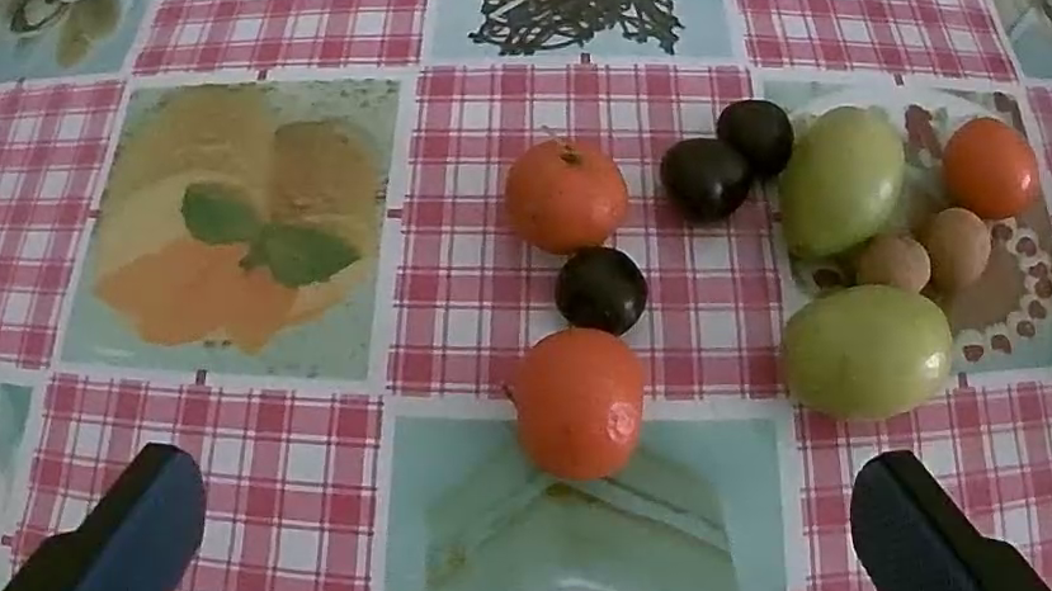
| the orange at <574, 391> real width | 0.03 metres |
